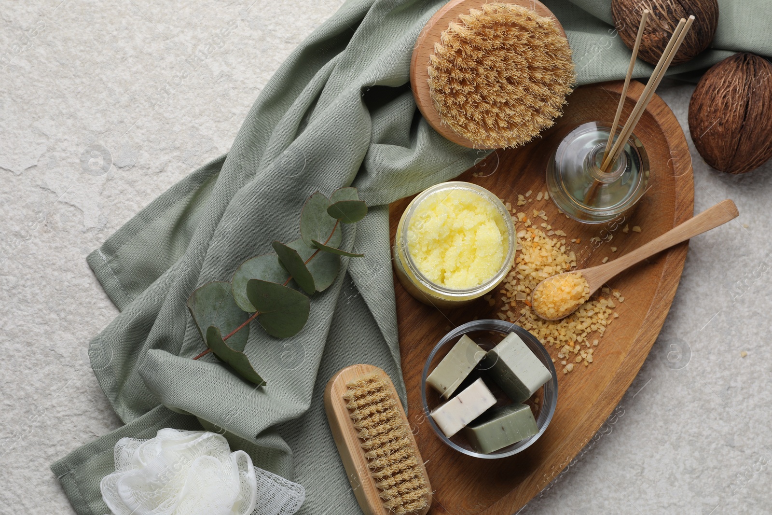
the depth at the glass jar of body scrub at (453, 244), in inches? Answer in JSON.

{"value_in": 16.9}

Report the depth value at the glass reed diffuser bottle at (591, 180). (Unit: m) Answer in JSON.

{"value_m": 0.460}

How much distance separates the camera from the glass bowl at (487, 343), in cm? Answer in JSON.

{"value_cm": 45.9}

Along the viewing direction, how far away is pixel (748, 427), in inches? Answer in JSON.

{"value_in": 19.6}

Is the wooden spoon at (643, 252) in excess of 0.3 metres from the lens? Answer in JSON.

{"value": true}

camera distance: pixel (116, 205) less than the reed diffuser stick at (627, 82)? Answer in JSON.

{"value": false}

